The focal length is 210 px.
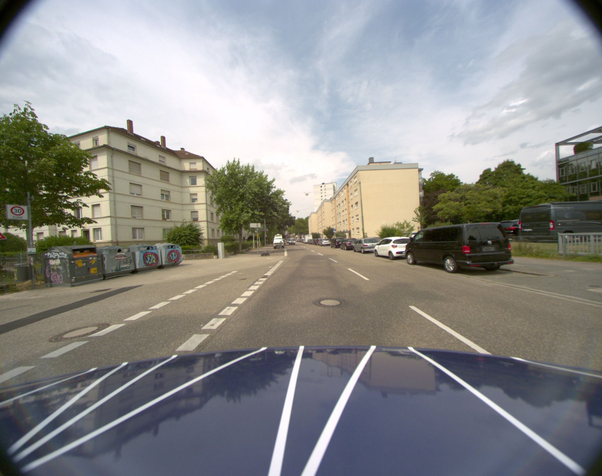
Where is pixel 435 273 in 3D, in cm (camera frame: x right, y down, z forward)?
(556, 137, 880)

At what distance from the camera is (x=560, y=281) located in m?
6.17

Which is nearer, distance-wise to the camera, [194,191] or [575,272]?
[575,272]

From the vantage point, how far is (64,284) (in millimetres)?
9137

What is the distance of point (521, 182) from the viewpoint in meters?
38.2

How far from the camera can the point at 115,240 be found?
85.7ft

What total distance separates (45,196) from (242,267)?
10.2 m

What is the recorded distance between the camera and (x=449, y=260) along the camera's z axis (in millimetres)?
8549

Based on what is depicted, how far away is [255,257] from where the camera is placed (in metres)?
19.4

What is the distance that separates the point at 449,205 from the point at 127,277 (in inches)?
848

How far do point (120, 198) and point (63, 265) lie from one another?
22778 millimetres

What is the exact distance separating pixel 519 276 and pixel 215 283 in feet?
37.2

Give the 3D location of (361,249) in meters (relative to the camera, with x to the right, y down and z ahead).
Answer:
(5.63, 0.81, 19.92)

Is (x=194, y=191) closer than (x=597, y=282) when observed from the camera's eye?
No

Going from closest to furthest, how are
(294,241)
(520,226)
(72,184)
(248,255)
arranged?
1. (72,184)
2. (520,226)
3. (248,255)
4. (294,241)

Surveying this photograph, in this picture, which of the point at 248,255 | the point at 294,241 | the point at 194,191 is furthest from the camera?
the point at 294,241

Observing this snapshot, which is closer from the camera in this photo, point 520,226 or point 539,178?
point 520,226

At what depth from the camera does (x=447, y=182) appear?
43.6m

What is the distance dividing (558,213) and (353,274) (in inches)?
577

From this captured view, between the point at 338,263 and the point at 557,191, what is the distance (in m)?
48.2

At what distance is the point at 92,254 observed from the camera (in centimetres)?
1009

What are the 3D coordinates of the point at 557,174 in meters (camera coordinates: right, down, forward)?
(48.46, -12.47, 40.16)

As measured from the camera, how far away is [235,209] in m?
23.0
